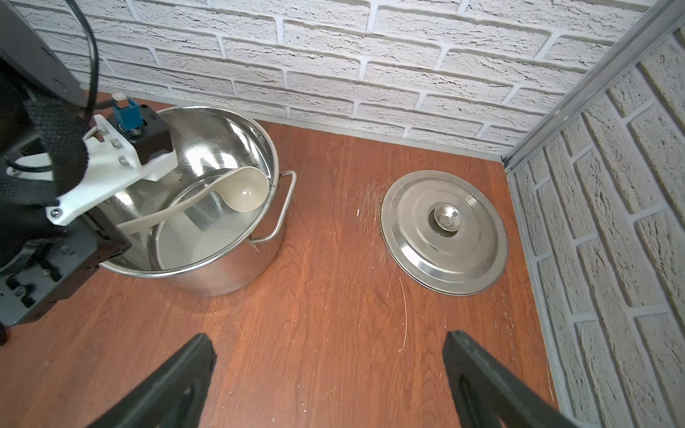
nearer jaws the pot @ (229, 274) vs the steel lid @ (444, 232) = The pot.
